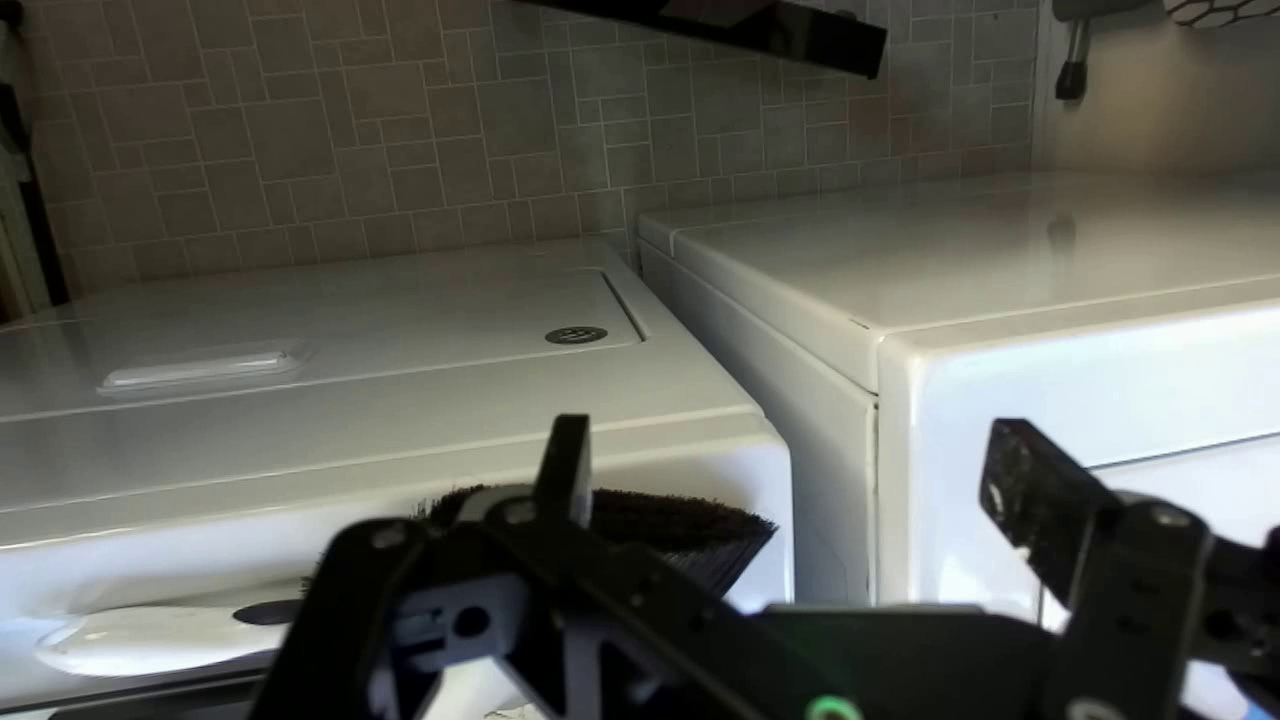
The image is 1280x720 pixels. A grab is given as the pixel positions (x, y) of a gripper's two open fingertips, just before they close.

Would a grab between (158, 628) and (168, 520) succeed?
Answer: No

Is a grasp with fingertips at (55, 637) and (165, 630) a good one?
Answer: No

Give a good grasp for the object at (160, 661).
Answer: [[162, 584], [173, 674]]

